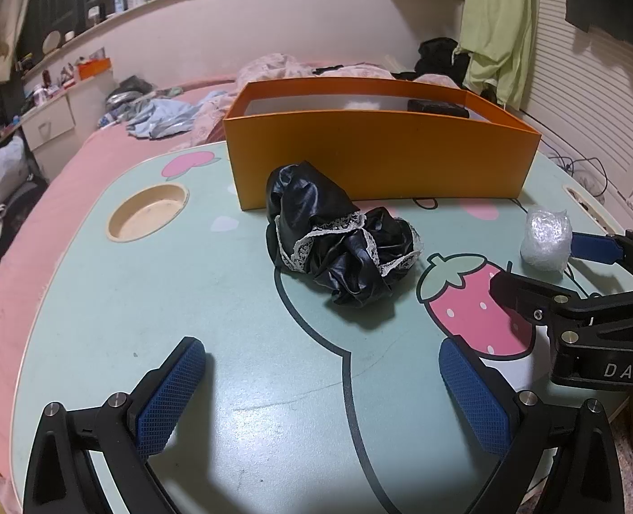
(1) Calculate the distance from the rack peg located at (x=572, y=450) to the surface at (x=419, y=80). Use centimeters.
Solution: I can't see the rack peg here.
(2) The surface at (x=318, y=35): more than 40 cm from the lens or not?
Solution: Yep.
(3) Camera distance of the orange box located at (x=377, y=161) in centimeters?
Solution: Approximately 16.3 cm.
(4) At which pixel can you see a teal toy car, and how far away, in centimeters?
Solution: I can't find the teal toy car in this picture.
